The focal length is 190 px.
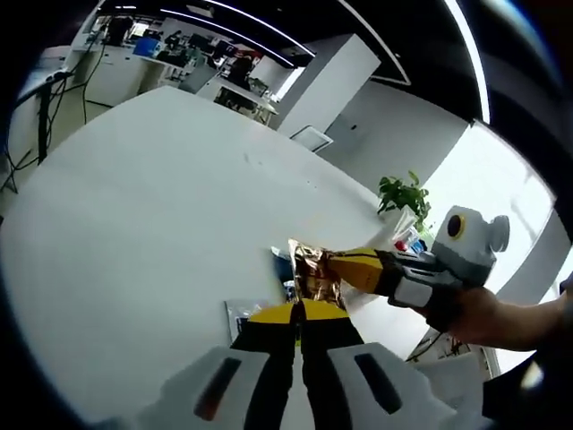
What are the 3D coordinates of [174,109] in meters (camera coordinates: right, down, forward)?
(-0.390, -0.350, 0.475)

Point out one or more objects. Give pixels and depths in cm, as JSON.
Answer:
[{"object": "silver sachet", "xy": [243, 310], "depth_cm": 19.4}, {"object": "potted plant", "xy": [403, 193], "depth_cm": 90.5}, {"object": "white table", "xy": [152, 207], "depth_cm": 21.1}, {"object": "bronze foil sachet", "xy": [313, 275], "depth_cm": 15.2}]

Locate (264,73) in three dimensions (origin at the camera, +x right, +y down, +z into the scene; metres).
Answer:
(-0.806, -4.388, 4.660)

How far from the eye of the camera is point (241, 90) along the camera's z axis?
7.056 ft

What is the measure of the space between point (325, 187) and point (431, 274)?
647 mm

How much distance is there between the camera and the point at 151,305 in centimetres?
13.1

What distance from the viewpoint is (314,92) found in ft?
7.795

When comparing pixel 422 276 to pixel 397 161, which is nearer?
pixel 422 276

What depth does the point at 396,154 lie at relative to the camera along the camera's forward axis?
2451 mm

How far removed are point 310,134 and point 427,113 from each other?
7.908 feet

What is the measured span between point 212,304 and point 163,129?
426 mm

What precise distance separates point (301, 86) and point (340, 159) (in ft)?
4.759

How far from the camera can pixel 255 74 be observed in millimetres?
4635

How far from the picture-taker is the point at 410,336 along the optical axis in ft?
1.083

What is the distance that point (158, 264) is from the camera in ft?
0.547

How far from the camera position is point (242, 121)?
31.32 inches

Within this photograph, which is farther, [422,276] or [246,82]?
[246,82]

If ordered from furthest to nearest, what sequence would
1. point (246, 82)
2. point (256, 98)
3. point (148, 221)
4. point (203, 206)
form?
1. point (246, 82)
2. point (256, 98)
3. point (203, 206)
4. point (148, 221)
